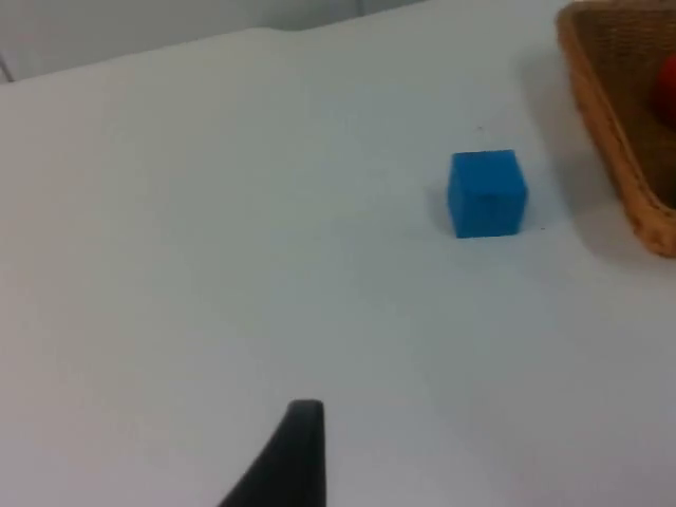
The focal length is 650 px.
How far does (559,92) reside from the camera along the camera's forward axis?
2.116 feet

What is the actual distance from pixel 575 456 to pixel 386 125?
1.141 ft

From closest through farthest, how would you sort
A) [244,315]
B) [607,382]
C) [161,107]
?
[607,382] < [244,315] < [161,107]

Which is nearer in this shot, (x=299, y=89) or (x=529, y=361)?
(x=529, y=361)

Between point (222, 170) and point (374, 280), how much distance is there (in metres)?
0.187

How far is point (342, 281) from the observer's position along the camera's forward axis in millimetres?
502

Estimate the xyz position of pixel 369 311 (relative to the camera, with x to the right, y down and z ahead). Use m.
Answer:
(0.020, 0.035, 0.483)

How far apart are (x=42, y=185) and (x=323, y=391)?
0.330m

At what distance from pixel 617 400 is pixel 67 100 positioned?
0.573 metres

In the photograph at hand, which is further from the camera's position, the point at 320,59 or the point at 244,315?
the point at 320,59

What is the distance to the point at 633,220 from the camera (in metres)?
0.511

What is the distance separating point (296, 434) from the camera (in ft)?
0.328

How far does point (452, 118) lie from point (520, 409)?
1.005 ft

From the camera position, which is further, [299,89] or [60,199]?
[299,89]

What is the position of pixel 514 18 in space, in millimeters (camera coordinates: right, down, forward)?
(195, -277, 735)

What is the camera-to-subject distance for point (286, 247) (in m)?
0.526

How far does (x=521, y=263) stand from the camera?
1.666 ft

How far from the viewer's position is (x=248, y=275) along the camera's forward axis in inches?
20.01

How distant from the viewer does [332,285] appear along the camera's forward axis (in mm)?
499

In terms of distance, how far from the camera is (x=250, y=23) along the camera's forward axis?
2.421ft

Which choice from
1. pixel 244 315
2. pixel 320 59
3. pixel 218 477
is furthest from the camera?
pixel 320 59

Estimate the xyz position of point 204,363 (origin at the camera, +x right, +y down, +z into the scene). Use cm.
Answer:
(-9.7, 7.0, 45.7)

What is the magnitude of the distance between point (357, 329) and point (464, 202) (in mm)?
127
